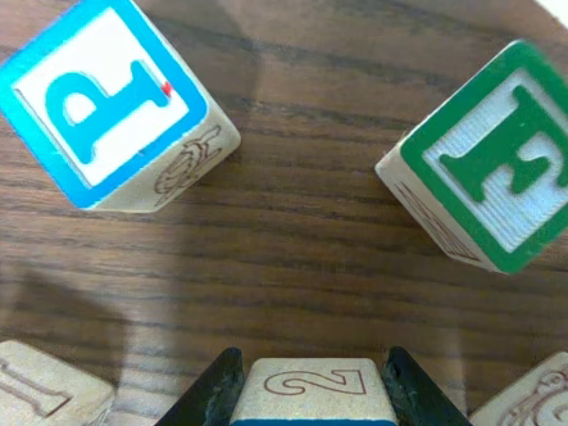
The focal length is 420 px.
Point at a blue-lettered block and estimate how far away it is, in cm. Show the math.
Pixel: (313, 407)
Edges: (236, 408), (391, 408)
Span in the image = 391 - 236 = 155 px
Real span: about 2.7 cm
Depth = focal length * real span / span in the image = 420 * 2.7 / 155 = 7.3 cm
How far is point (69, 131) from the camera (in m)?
0.072
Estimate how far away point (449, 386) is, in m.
0.102
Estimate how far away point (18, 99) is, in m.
0.072
